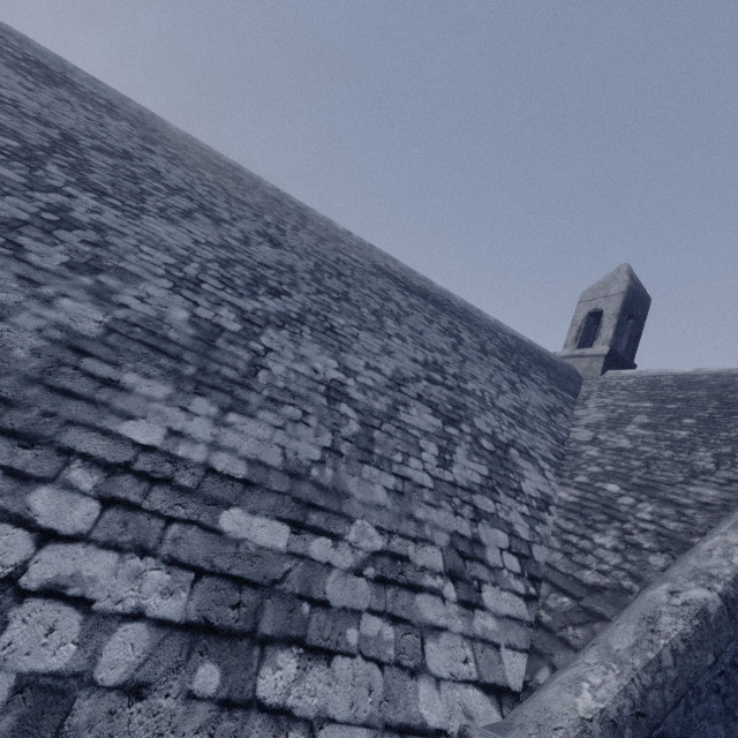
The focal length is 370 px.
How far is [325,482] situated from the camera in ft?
11.3

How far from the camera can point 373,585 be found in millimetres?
2996

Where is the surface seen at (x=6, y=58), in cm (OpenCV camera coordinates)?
(-632, -542, 643)

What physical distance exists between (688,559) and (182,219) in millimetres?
7306

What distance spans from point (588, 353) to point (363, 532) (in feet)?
34.9

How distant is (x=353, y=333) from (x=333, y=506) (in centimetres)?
292

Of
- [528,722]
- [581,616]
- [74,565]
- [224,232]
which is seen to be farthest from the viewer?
[224,232]

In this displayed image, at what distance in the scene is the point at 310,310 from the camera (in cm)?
543

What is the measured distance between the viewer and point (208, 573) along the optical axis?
8.01 feet

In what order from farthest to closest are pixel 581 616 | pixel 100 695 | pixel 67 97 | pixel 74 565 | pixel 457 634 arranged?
pixel 67 97
pixel 581 616
pixel 457 634
pixel 74 565
pixel 100 695

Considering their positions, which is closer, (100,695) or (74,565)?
(100,695)

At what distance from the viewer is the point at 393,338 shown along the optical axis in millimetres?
6230

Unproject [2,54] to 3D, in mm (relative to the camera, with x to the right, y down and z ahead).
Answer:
(-6410, -5502, 6461)

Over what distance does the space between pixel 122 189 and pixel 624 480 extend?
826 centimetres

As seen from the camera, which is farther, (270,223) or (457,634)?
(270,223)

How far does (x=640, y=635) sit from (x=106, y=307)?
5388mm

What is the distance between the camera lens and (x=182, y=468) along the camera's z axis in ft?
9.29

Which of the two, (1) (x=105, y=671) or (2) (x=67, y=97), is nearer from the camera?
(1) (x=105, y=671)

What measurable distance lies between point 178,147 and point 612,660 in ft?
33.2

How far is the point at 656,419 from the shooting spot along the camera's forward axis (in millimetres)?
6852

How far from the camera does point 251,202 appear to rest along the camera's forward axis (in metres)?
7.49

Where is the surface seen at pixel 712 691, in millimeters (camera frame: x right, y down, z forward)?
(2649, 2489, 2850)

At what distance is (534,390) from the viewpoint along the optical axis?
8086mm
